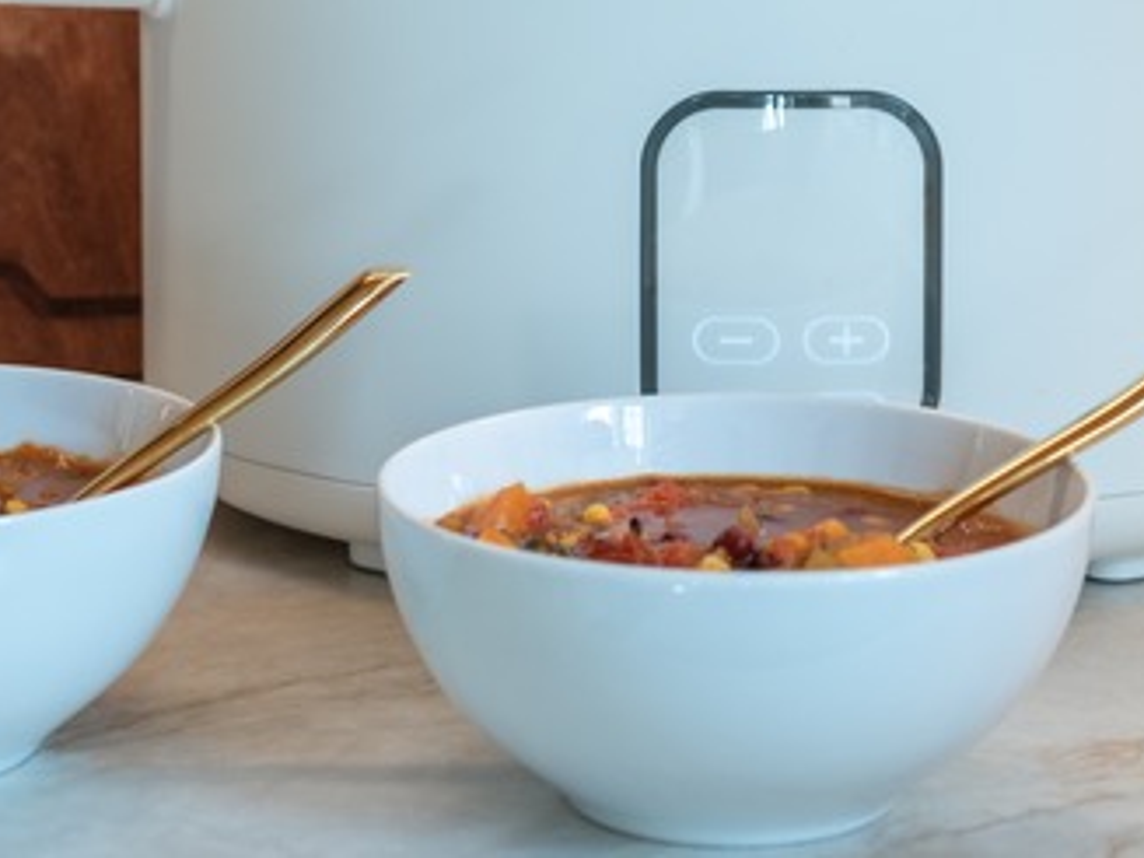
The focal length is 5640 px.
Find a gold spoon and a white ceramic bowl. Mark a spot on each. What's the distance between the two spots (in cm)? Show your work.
Gold spoon: at (1096, 421), depth ~ 135.0 cm
White ceramic bowl: at (729, 642), depth ~ 124.5 cm
Difference in the image plane ~ 9.6 cm
Depth difference = 135.0 - 124.5 = 10.5 cm
Straight-line distance = sqrt(difference in the image plane**2 + depth difference**2) = sqrt(9.6**2 + 10.5**2) = 14.2 cm
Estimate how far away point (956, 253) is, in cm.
141.5
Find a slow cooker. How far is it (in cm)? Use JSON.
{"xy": [778, 36], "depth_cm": 140.0}
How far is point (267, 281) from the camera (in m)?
1.456
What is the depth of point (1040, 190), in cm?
141.9
